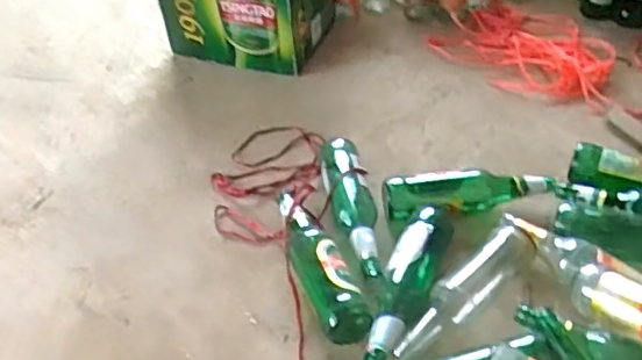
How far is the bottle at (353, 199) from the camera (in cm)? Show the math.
Edges: (331, 138), (375, 278)
True size ≈ 22.6 cm
Apparent size = √((375 − 331)² + (278 − 138)²) = 147 px
Focal length ≈ 660 px
Distance = focal length × true size ÷ apparent size = 660 × 22.6 ÷ 147 = 101.5 cm
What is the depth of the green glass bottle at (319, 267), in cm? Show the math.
Edges: (282, 192), (358, 342)
True size ≈ 24.2 cm
Apparent size = √((358 − 282)² + (342 − 192)²) = 168 px
Distance = focal length × true size ÷ apparent size = 660 × 24.2 ÷ 168 = 95.1 cm
